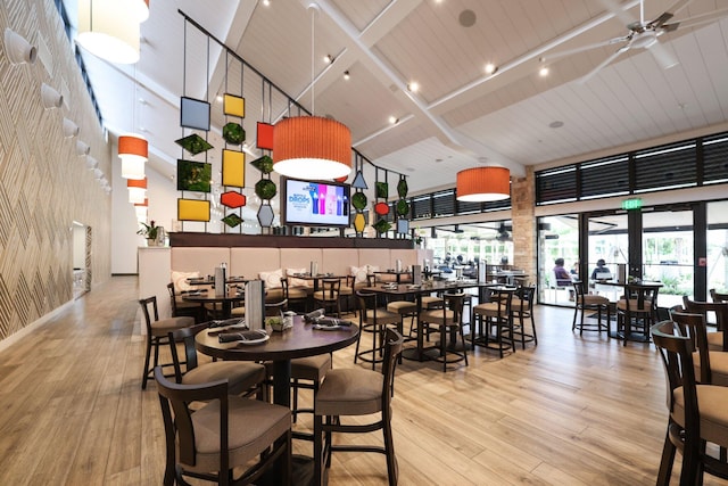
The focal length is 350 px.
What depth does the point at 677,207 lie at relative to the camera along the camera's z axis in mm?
6602

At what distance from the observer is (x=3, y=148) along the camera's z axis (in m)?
4.58

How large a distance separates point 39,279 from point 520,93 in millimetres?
8734

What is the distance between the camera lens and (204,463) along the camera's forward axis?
1.40 metres

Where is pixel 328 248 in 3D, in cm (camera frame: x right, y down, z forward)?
(-81, 13, 786)

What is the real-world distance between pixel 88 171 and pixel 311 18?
328 inches

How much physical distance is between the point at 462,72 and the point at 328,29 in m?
2.23

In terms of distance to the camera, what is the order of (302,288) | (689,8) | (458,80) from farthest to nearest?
(302,288) > (458,80) > (689,8)

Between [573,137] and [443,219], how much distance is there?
4723 mm

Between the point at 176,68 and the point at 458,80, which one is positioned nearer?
the point at 458,80

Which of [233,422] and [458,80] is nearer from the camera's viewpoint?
[233,422]

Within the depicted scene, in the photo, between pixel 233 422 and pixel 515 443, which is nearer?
pixel 233 422

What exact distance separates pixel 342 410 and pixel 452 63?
5.41 m

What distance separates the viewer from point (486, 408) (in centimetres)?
304

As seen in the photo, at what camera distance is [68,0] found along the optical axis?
7.55m

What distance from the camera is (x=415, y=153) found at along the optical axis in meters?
8.91

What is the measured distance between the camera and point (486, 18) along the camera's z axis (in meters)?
4.63

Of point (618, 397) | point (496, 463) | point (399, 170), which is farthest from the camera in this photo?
point (399, 170)

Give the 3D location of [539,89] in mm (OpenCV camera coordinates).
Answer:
(2824, -2468, 5559)

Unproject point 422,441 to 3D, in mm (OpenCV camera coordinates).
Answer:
(424, 1433, 2504)

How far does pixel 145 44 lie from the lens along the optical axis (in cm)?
739

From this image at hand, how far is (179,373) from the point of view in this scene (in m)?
2.44

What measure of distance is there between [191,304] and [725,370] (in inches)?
242
